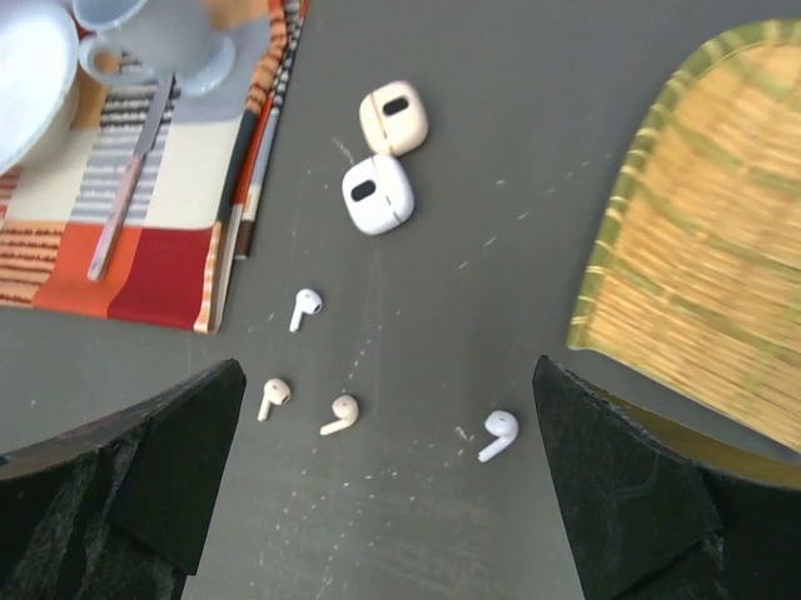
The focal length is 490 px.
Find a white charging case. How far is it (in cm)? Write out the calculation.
Pixel: (377, 194)
Endpoints: (361, 161), (394, 227)
Size in the image = √((394 − 361)² + (227 − 161)²) = 74 px
Real size ≈ 5.2 cm
Distance = focal length × real size ÷ size in the image = 490 × 5.2 ÷ 74 = 34.4 cm
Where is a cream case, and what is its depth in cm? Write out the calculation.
Pixel: (393, 118)
Endpoints: (380, 88), (406, 153)
Size in the image = √((406 − 380)² + (153 − 88)²) = 70 px
Real size ≈ 5.1 cm
Distance = focal length × real size ÷ size in the image = 490 × 5.1 ÷ 70 = 35.7 cm
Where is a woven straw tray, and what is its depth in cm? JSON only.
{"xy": [707, 238], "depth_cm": 26.5}
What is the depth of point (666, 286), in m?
0.26
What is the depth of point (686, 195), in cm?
27.1
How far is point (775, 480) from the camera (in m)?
0.07
